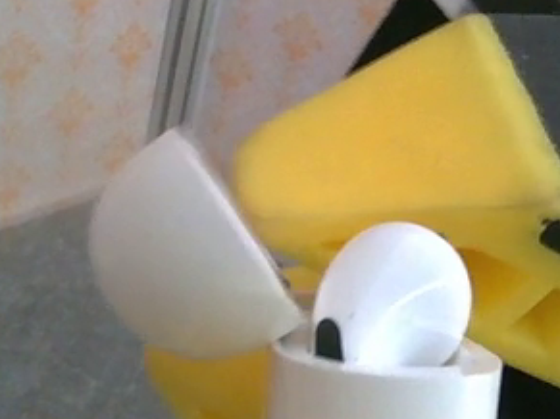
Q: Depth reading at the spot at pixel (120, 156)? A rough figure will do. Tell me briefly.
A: 87 cm.
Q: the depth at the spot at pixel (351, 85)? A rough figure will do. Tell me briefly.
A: 9 cm, roughly.
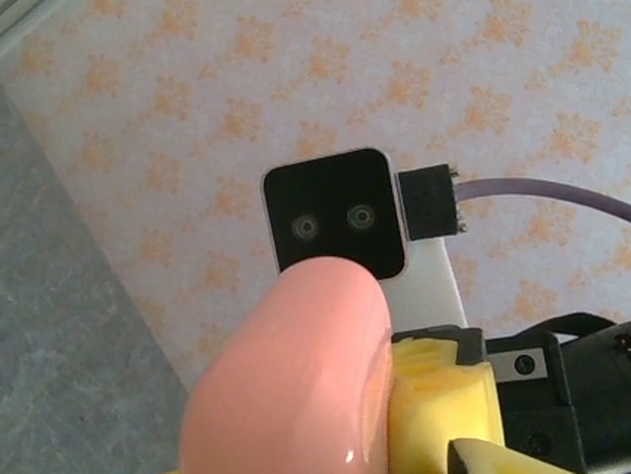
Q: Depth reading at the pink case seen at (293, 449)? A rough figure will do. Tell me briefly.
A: 6 cm.
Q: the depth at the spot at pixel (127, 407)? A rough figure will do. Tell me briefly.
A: 60 cm, roughly.
